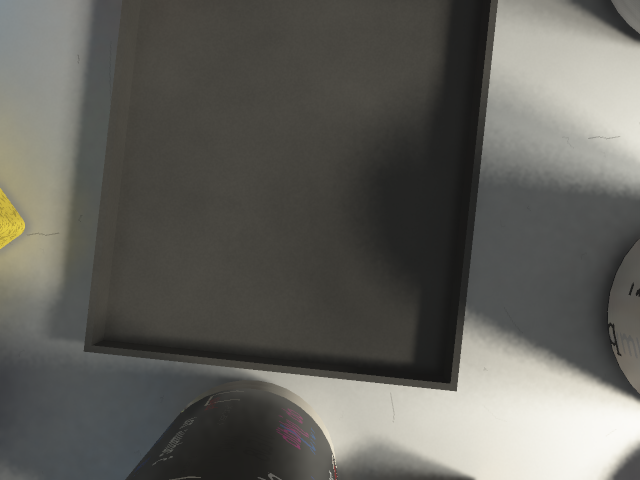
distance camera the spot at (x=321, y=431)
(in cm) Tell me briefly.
It's roughly 22.9 centimeters from the lens.
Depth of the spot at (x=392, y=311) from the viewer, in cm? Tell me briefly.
Roughly 24.4 centimeters.
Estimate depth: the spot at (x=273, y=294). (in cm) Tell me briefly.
Close to 24.4 centimeters.
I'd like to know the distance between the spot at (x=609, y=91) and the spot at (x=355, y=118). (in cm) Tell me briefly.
It's about 8.8 centimeters.
